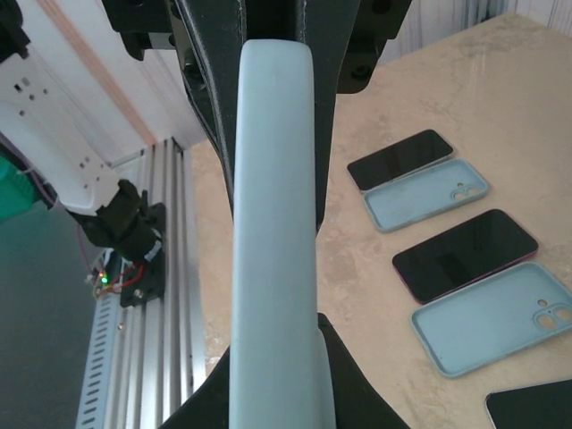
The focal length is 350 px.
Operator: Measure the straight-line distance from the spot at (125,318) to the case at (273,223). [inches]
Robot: 20.8 inches
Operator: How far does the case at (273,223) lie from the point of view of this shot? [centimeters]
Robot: 6.3 centimeters
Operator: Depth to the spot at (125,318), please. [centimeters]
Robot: 51.3 centimeters
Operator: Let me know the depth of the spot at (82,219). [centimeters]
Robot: 48.2 centimeters
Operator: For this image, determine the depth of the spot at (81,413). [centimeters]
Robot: 44.0 centimeters
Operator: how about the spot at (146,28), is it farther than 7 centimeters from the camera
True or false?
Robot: true
